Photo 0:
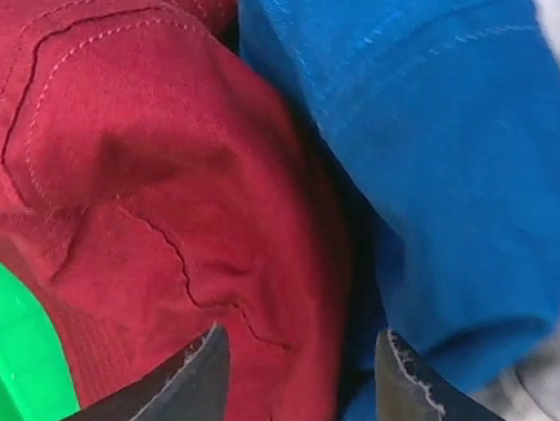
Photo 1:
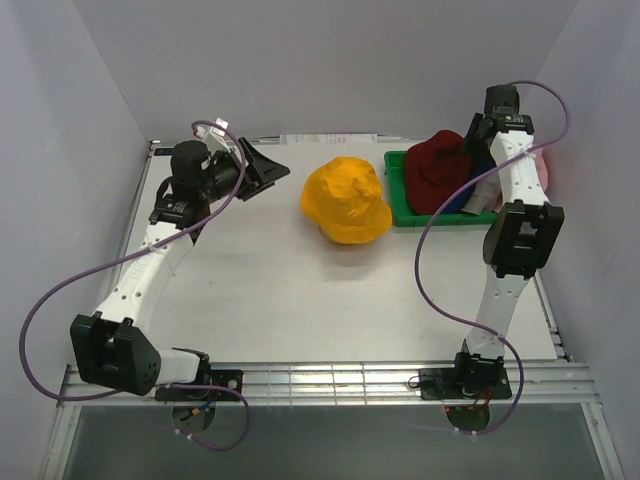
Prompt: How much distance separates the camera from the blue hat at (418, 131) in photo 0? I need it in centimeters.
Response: 12.2 centimetres

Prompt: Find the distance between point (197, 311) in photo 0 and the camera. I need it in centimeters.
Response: 23.2 centimetres

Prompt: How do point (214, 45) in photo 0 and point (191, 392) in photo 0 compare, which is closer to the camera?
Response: point (191, 392) in photo 0

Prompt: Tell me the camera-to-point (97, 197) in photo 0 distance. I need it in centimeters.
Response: 17.5 centimetres

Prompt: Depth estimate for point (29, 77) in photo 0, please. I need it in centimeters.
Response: 14.9 centimetres

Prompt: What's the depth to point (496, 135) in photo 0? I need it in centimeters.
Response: 12.3 centimetres

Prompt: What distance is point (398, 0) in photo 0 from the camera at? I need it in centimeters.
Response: 12.2 centimetres

